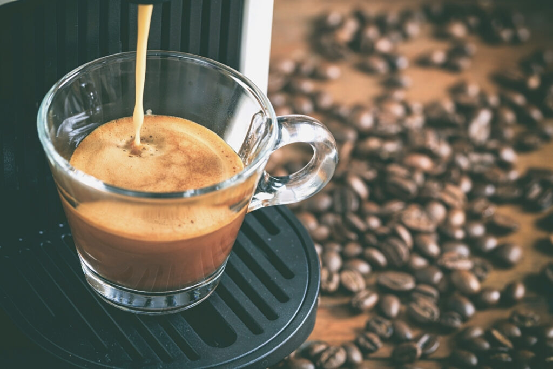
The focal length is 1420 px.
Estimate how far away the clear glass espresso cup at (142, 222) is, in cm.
39.4
